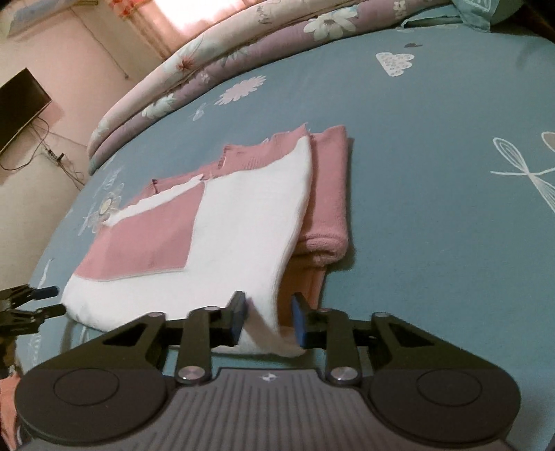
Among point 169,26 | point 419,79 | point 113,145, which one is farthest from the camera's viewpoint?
point 169,26

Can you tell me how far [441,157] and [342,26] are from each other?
0.590 m

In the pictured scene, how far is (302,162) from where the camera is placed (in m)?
0.230

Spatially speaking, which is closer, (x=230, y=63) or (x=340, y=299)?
(x=340, y=299)

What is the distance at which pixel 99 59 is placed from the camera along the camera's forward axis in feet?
4.961

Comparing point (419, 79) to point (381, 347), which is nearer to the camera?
point (381, 347)

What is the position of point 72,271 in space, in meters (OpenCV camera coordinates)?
(-0.466, 0.075, 0.474)

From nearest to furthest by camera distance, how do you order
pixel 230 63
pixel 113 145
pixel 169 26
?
pixel 230 63
pixel 113 145
pixel 169 26

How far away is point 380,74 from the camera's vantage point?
1.047ft

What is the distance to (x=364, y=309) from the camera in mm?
152

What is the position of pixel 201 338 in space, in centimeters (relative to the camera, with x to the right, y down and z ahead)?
(-2.2, 3.2, 7.6)

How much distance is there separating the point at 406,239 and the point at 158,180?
0.441 metres

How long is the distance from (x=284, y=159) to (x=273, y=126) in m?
0.140

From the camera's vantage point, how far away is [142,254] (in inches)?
11.75

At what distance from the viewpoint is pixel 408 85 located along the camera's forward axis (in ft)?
0.880

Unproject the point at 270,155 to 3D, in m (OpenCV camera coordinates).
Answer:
(-0.002, -0.092, 0.277)

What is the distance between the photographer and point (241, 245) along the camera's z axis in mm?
193

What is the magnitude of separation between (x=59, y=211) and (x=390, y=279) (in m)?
1.939

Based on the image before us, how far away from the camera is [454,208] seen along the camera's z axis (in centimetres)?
15.6

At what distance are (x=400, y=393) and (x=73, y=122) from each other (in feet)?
7.395

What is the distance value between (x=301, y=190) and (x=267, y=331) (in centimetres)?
11.6

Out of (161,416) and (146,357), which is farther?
(146,357)

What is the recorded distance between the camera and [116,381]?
0.155 feet
